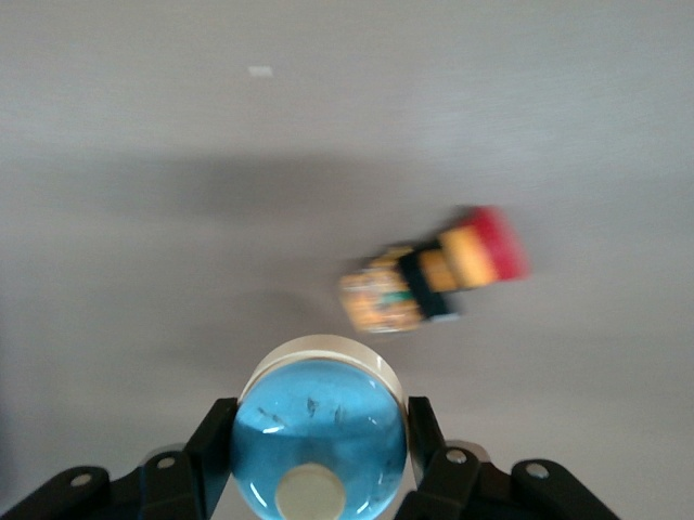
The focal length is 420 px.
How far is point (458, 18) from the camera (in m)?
0.191
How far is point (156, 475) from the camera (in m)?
0.106
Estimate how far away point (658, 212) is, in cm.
20.5
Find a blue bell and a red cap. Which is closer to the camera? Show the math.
Blue bell: at (319, 428), depth ≈ 12.4 cm
Red cap: at (501, 244), depth ≈ 18.4 cm
Compare the depths: 12.4 < 18.4
Answer: blue bell
